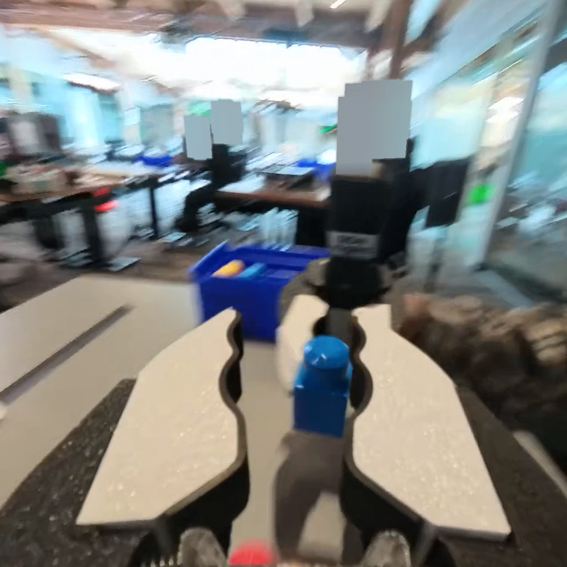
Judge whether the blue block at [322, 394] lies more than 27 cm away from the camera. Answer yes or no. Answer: No
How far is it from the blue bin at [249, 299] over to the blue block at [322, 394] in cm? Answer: 36.9 cm
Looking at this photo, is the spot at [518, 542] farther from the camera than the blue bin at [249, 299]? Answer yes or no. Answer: No
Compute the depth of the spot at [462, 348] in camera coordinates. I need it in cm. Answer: 37.5 cm
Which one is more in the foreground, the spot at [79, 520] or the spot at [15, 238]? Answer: The spot at [79, 520]
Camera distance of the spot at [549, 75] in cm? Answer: 375.6 cm
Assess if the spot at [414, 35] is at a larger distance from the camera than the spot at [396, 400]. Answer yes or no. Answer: Yes
